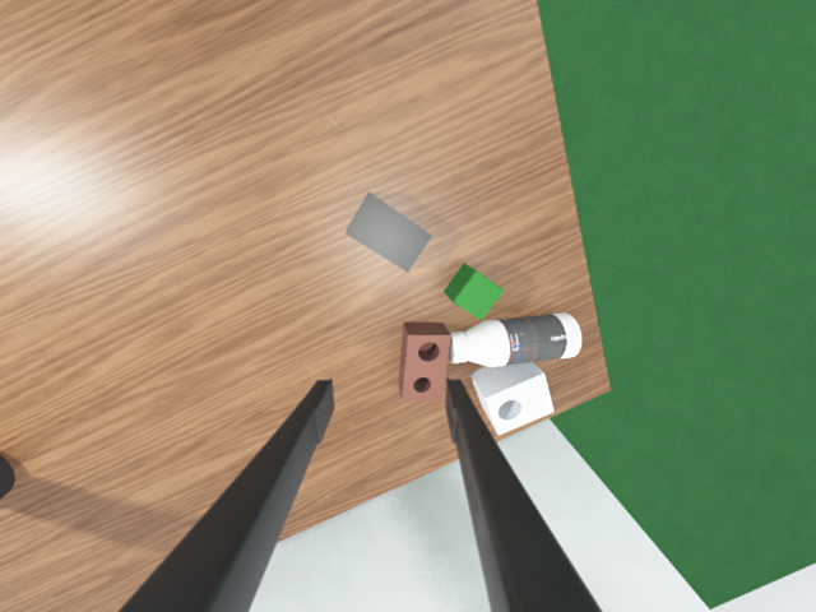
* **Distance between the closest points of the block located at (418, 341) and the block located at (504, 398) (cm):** 3.9 centimetres
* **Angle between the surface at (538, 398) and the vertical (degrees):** 90 deg
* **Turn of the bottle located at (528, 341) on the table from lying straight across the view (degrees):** 2 deg
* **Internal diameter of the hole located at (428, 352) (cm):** 2.1 centimetres
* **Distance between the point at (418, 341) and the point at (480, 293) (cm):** 7.1 centimetres
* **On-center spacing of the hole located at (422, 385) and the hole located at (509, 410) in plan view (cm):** 9.4 centimetres
